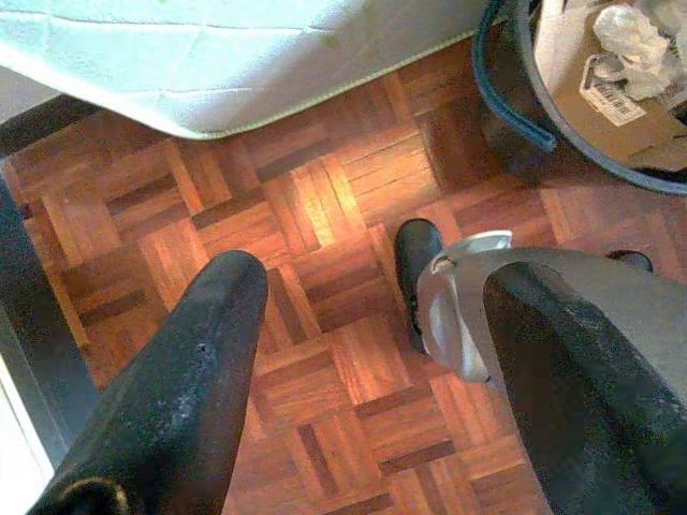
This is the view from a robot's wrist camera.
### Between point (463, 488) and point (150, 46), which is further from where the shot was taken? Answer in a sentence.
The more distant is point (463, 488).

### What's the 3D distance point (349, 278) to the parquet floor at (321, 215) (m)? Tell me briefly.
Around 0.104 metres, point to point.

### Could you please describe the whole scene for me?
The camera looks down at a reddish-brown indoor floor, with two black gripper fingers reaching in from the bottom. A grey device with black wheel-like parts rests on the right, below a dark container holding cardboard and crumpled material. A pale quilted item hangs along the top, and a dark strip runs down the left edge.

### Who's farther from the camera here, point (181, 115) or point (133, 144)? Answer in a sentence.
The farther one is point (133, 144).

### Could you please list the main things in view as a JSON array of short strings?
["wooden parquet floor", "pale quilted item", "dark round bin", "cardboard", "crumpled whitish material", "grey device with black wheel-like parts", "two black gripper fingers"]

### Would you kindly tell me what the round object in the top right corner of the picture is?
It is a dark, open-topped bin with some discarded items inside.

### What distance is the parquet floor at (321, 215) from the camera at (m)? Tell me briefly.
Somewhere near 0.656 metres.

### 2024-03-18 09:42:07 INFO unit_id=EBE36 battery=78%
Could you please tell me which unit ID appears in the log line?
The unit ID is EBE36.

